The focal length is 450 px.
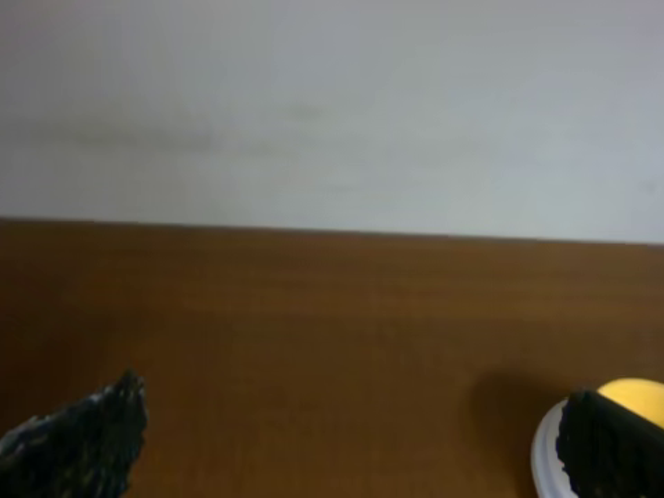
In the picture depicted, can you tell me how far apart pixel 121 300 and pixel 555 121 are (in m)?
0.540

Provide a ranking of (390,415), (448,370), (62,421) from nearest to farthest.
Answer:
(62,421), (390,415), (448,370)

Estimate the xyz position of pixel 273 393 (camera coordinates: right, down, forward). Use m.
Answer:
(-0.056, 0.140, 0.439)

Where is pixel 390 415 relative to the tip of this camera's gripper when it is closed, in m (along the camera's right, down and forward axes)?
(0.051, 0.124, 0.327)

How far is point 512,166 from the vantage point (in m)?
0.545

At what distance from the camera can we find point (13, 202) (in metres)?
0.601

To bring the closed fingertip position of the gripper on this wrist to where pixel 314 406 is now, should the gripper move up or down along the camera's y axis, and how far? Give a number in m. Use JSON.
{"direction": "down", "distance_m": 0.116}

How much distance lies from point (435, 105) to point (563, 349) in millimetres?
308

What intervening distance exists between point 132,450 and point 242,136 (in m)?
0.474

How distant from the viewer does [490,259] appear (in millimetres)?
590

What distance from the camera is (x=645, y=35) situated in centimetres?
44.0

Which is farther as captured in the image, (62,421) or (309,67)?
(309,67)

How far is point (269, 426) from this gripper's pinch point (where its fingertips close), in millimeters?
349

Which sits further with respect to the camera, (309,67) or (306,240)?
(306,240)

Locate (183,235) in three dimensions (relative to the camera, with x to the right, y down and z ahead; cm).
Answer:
(-19.5, -1.7, 60.6)

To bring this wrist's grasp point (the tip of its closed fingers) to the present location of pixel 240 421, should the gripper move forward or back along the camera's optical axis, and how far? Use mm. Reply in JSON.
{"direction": "forward", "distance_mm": 322}

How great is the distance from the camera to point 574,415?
0.306 ft

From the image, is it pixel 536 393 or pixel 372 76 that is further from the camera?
pixel 372 76

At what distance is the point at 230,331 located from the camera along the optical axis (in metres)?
0.494

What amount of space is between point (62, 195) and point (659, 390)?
68.2 centimetres

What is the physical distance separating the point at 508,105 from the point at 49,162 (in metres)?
0.546

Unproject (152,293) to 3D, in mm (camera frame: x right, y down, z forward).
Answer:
(-206, 52, 531)

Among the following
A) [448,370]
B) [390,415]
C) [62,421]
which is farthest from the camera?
[448,370]

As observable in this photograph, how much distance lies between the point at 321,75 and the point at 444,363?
33.2 cm

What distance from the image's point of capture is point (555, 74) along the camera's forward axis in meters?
0.470

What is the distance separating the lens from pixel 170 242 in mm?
596

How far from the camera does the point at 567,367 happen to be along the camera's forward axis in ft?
1.525
